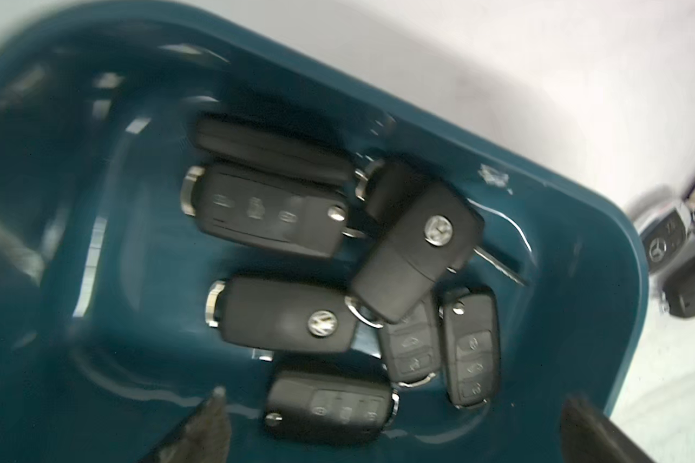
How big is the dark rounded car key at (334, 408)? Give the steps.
Real size: about 6.3 cm
Opposite edges: (268, 397), (391, 419)
Apparent size = sqrt((391 - 268)^2 + (419 - 397)^2) = 125 px
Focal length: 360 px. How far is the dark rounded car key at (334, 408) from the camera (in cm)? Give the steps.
Distance = focal length * real size / apparent size = 360 * 6.3 / 125 = 18.1 cm
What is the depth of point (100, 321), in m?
0.157
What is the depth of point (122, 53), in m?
0.114
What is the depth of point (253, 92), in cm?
14.4
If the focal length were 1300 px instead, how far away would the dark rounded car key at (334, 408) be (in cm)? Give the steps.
Distance = focal length * real size / apparent size = 1300 * 6.3 / 125 = 65.5 cm
